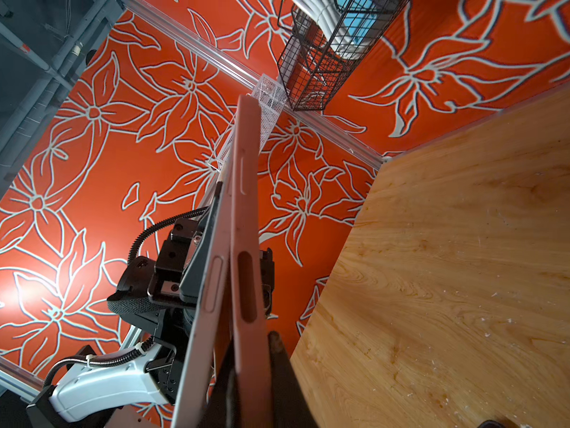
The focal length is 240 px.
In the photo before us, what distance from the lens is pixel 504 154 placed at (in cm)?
41.7

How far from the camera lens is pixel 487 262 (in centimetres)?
35.4

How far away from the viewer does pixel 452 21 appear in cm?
40.2

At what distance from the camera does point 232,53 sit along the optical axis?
0.703 m

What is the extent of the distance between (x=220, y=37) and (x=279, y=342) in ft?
2.623

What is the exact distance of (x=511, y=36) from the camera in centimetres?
39.0

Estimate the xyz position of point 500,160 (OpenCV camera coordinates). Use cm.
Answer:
(33.1, -7.9, 41.6)

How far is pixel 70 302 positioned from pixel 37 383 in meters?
0.208

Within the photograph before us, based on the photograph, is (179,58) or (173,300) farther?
(179,58)

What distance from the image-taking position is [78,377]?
279 millimetres

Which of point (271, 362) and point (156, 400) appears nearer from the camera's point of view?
point (271, 362)

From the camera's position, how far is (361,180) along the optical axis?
83.4cm

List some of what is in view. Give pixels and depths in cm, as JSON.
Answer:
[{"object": "pink case wall", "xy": [247, 222], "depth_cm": 8.8}]

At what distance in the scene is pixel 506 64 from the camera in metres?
0.423

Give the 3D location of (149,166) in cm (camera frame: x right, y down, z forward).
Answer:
(-41.4, -13.5, 68.3)

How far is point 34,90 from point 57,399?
2548 mm

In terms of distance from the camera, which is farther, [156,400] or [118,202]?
[118,202]

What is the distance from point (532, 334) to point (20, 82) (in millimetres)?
3017
